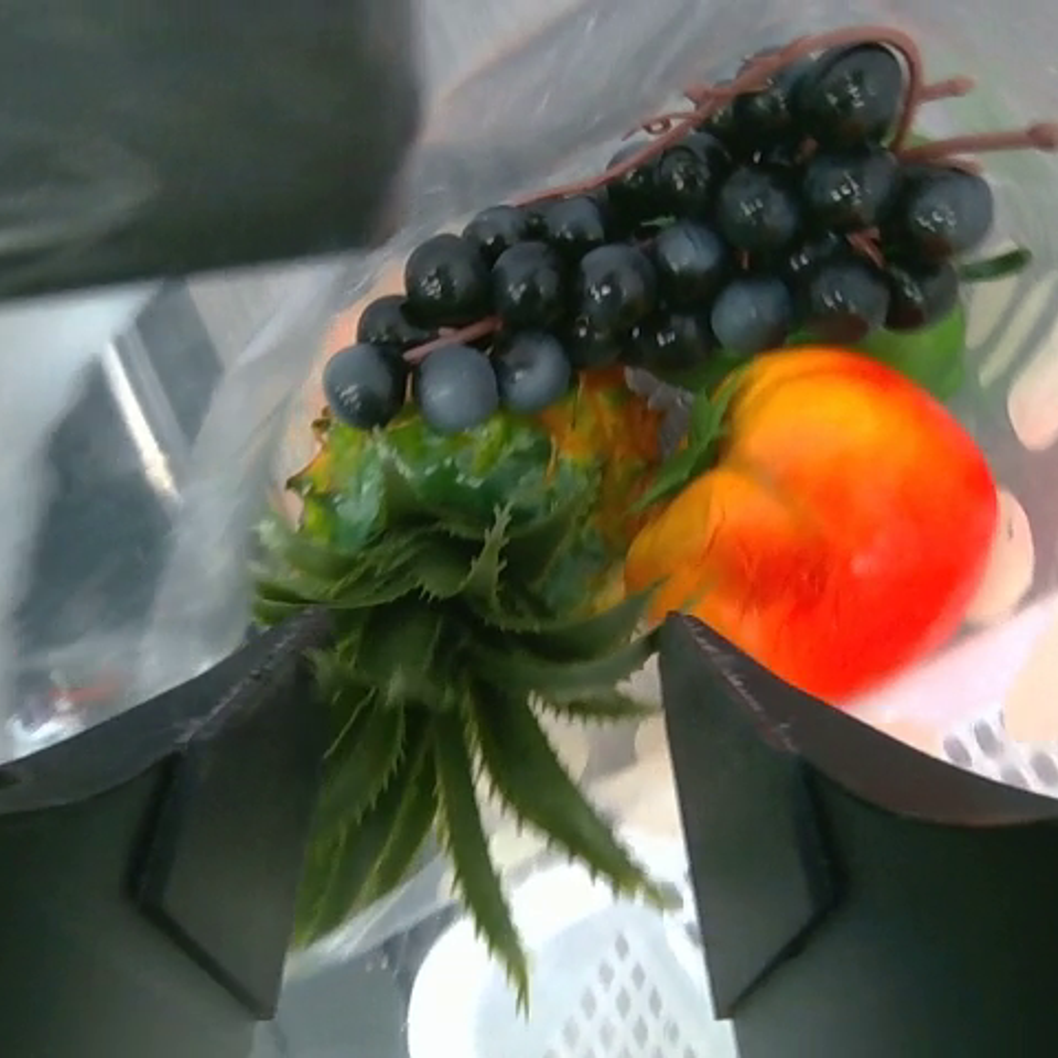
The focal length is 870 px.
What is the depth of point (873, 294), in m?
0.175
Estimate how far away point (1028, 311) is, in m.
0.261
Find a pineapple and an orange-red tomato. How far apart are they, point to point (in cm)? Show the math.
Pineapple: at (459, 552), depth ≈ 17.5 cm
Orange-red tomato: at (832, 541), depth ≈ 16.0 cm
Difference across the image ≈ 7.0 cm
Depth difference = 17.5 - 16.0 = 1.5 cm
Total distance = √(difference across the image² + depth difference²) = √(7.0² + 1.5²) = 7.2 cm
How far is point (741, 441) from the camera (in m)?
0.171
